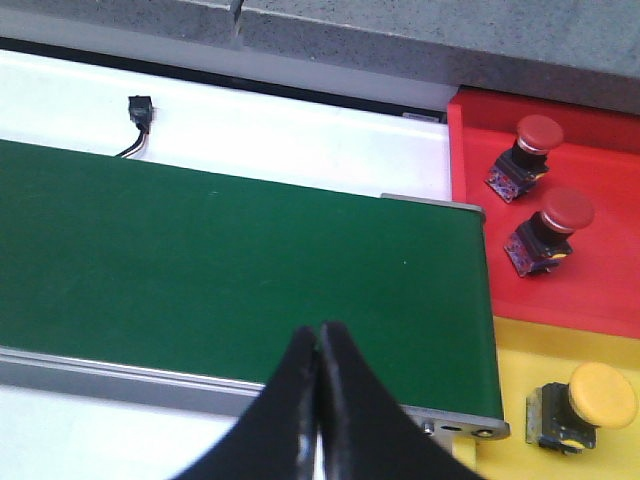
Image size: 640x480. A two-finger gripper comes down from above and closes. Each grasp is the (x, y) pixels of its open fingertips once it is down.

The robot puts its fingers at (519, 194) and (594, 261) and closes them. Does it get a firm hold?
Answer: Yes

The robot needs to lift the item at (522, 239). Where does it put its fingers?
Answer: [[517, 207], [585, 253]]

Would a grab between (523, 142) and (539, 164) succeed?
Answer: No

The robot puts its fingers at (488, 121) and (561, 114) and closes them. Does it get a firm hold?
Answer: No

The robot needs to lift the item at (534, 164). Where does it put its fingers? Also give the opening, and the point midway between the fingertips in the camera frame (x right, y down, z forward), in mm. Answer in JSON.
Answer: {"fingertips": [[495, 139], [558, 170]], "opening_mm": 59, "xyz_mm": [183, -65, 432]}

